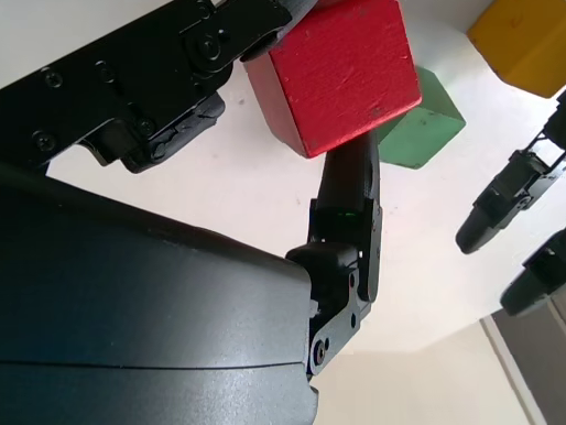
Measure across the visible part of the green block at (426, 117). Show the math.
Actual span ≈ 5.2 cm
Opposite edges: (397, 164), (444, 90)
Apparent span = √((444 - 397)² + (164 - 90)²) = 88 px
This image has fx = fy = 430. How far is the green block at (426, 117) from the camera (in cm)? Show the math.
Depth = focal length · actual span / apparent span = 430 · 5.2 / 88 = 25.4 cm
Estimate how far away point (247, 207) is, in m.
0.341
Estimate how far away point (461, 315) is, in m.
0.622
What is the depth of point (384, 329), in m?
0.606
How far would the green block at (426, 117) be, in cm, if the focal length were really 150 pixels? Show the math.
Depth = focal length · actual span / apparent span = 150 · 5.2 / 88 = 8.9 cm
